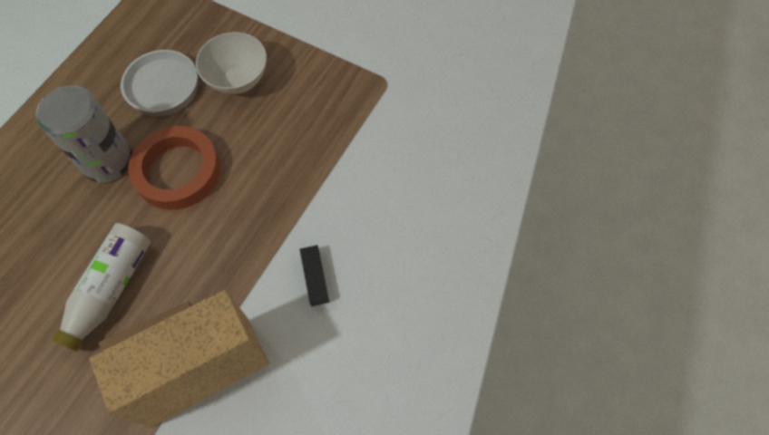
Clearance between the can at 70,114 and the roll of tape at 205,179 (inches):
0.3
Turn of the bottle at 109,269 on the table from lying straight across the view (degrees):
68
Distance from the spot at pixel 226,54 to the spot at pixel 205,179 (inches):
7.7
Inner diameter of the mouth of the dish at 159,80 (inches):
3.8
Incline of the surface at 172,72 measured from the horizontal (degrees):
0
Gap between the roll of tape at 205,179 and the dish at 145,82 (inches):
1.3
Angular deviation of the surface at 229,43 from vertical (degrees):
23
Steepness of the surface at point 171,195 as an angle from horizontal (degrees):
0
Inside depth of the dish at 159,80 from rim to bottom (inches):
0.5
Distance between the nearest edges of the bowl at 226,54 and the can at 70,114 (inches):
4.8
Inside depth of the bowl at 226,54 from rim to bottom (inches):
1.6
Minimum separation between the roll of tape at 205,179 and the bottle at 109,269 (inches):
1.8
